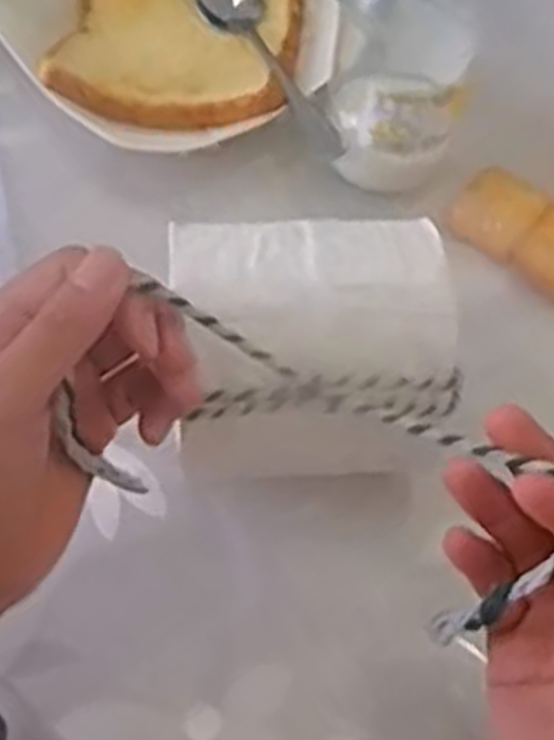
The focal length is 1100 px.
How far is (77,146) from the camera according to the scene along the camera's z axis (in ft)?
1.84

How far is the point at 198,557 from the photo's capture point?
17.35 inches

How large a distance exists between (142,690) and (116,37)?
0.34m

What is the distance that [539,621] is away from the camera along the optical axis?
1.185 feet

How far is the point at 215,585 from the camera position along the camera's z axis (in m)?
0.43

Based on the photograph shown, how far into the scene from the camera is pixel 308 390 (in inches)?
14.94

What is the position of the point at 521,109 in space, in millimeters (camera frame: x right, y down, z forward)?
(114, -121, 539)

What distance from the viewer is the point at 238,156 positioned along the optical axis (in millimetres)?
570

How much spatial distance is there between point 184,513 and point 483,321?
0.570 ft

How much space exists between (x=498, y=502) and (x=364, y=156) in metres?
0.24

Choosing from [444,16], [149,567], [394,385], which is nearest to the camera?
[394,385]

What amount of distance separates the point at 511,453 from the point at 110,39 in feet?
1.15

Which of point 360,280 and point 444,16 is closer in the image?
point 360,280

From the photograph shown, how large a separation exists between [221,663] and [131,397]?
109 mm

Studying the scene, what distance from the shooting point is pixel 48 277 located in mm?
354

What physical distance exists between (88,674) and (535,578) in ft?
0.58

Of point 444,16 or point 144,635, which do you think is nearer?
point 144,635

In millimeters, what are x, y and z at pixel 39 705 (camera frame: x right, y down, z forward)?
(-89, 126, 397)

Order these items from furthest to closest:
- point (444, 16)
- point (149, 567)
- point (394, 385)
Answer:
point (444, 16) > point (149, 567) > point (394, 385)

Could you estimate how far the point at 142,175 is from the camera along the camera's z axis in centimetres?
55.6

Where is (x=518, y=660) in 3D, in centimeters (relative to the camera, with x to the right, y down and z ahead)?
(8.0, 9.7, 36.4)

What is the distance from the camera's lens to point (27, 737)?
390 millimetres
